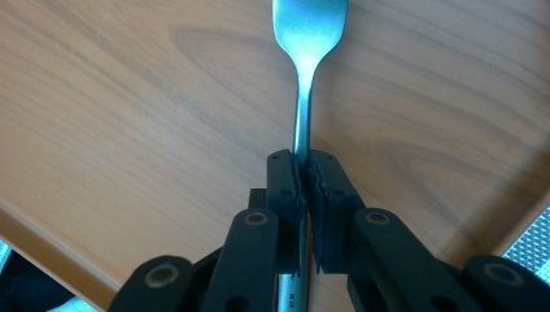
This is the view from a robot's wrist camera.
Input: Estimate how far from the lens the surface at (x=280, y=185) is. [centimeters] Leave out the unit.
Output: 7.9
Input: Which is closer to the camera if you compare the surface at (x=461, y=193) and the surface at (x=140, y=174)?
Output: surface at (x=461, y=193)
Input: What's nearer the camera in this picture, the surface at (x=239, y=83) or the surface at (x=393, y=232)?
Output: surface at (x=393, y=232)
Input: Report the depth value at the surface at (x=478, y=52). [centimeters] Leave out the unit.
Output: 9.7
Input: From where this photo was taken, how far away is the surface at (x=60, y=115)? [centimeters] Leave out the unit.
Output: 14.9
